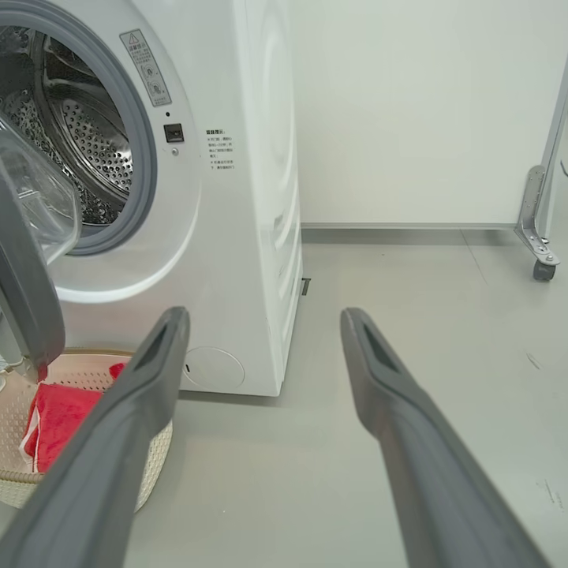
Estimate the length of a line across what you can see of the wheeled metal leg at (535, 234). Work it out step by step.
Real size ≈ 24.7 cm
Edges: (527, 177), (543, 280)
Size in pixels = √((543 - 527)² + (280 - 177)²) = 104 px
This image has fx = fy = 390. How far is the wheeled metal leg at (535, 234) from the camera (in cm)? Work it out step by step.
Depth = focal length × real size / size in pixels = 390 × 24.7 / 104 = 92.6 cm
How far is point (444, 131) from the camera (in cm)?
86.8
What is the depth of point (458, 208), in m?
0.972
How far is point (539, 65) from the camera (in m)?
0.739
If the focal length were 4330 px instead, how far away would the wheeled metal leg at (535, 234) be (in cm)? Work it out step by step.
Depth = focal length × real size / size in pixels = 4330 × 24.7 / 104 = 1028.4 cm
